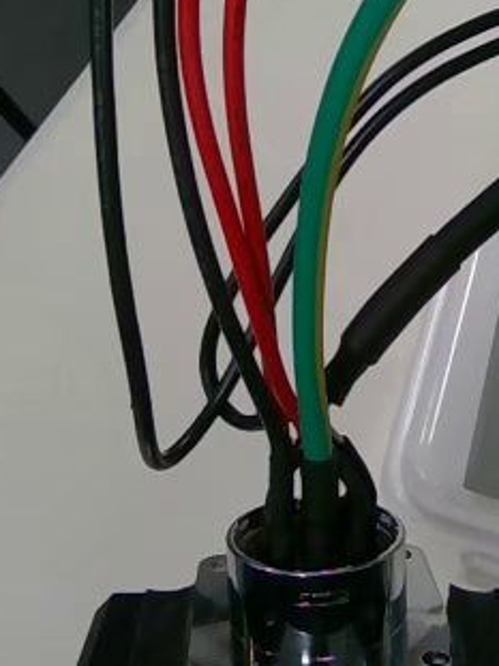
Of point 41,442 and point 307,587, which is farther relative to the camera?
point 41,442

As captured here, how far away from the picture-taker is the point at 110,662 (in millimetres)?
96

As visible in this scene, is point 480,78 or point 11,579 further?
point 480,78

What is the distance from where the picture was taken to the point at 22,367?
0.412 m

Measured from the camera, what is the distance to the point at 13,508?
0.376 m

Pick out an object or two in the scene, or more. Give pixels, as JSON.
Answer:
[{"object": "wire harness", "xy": [294, 502]}, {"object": "green wire", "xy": [315, 285]}, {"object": "thicker black wire", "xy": [455, 255]}]

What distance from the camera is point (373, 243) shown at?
45.0 centimetres

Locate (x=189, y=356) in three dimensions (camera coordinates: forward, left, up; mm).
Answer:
(413, 28, -10)

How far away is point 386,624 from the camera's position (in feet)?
0.355

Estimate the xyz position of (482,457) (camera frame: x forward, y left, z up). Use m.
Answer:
(0.229, -0.064, -0.034)

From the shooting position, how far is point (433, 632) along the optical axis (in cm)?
10.9

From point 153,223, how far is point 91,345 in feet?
0.262

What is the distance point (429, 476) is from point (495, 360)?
0.149 feet

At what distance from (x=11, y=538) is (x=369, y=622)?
29.0 centimetres

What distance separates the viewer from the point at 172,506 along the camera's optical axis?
0.374 metres

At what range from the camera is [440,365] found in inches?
11.42

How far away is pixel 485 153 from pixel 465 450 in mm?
276

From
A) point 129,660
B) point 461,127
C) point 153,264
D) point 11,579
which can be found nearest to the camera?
point 129,660
